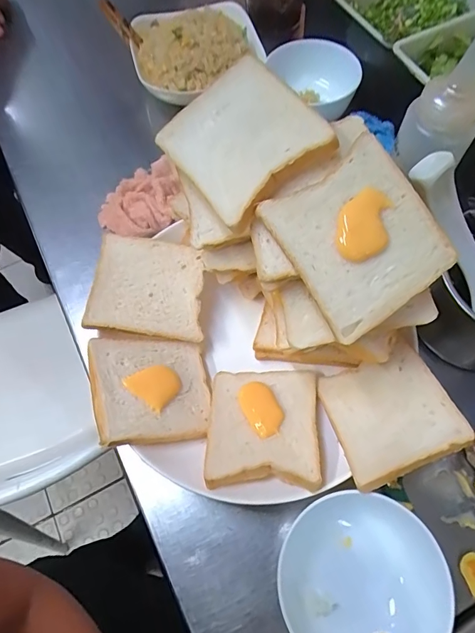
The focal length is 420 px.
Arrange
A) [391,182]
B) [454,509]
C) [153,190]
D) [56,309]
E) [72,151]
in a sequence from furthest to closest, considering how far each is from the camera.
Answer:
[56,309]
[72,151]
[153,190]
[454,509]
[391,182]

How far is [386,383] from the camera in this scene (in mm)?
316

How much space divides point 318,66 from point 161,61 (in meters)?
0.180

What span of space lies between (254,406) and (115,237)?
185 millimetres

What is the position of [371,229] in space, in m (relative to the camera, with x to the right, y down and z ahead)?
(0.078, -0.051, 0.245)

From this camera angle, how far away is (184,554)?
31.8 centimetres

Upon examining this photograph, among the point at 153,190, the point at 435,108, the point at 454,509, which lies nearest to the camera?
the point at 435,108

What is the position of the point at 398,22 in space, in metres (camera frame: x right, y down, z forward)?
(0.179, -0.326, 0.464)

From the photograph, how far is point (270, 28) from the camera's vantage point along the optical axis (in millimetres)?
540

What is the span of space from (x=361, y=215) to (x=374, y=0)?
389 millimetres

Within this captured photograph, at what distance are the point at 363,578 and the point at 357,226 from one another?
245 mm

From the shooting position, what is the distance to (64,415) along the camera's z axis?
86.0cm

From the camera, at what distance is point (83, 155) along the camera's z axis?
0.670 meters

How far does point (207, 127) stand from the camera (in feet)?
0.900

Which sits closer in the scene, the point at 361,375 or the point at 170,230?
the point at 361,375

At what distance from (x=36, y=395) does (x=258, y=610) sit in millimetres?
708

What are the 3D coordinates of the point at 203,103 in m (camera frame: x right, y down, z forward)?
(-0.023, -0.143, 0.282)

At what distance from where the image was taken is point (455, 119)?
11.15 inches

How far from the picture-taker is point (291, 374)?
354mm

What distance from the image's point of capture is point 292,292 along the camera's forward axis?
0.286m

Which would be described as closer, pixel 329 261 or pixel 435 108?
pixel 329 261

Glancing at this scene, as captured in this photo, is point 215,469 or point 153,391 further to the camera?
point 153,391

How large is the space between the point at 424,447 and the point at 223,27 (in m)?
0.472
